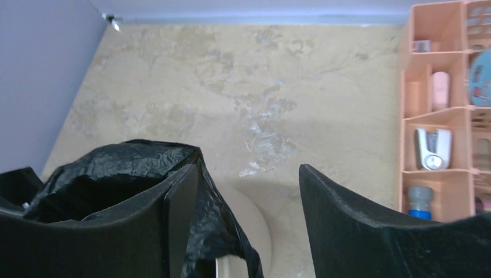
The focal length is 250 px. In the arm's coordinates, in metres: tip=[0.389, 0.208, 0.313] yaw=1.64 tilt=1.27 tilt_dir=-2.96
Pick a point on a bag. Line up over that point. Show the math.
Bag: pixel (91, 183)
Going straight down, the gripper lands at: (308, 211)
Offset right in the picture: about -0.169 m
Offset up in the picture: about 0.008 m
Picture right, in the arm's axes = (cos(yaw), sin(yaw)) = (cos(1.64), sin(1.64)) = (-0.069, 0.998)
Picture up, in the arm's axes = (-sin(yaw), cos(yaw)) = (-0.998, -0.069)
Move = offset right * picture right + offset up * picture up = -0.169 * (-0.069, 0.998) + 0.008 * (-0.998, -0.069) = (0.004, -0.169) m
Target = tip + move = (0.389, 0.208) + (0.004, -0.169) = (0.393, 0.039) m
Distance to move = sqrt(0.004^2 + (-0.169)^2) = 0.169 m
Already lined up (within 0.02 m)? 0.169 >= 0.02, so no
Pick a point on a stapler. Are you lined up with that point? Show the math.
Stapler: pixel (432, 143)
Going straight down, the gripper lands at: (308, 211)
Offset right in the picture: about 0.180 m
Offset up in the picture: about 0.082 m
Picture right, in the arm's axes = (cos(yaw), sin(yaw)) = (cos(1.64), sin(1.64)) = (-0.069, 0.998)
Picture up, in the arm's axes = (-sin(yaw), cos(yaw)) = (-0.998, -0.069)
Move = offset right * picture right + offset up * picture up = 0.180 * (-0.069, 0.998) + 0.082 * (-0.998, -0.069) = (-0.094, 0.174) m
Target = tip + move = (0.389, 0.208) + (-0.094, 0.174) = (0.295, 0.382) m
Distance to move = sqrt((-0.094)^2 + 0.174^2) = 0.198 m
Lined up (within 0.02 m)? 0.198 >= 0.02, so no
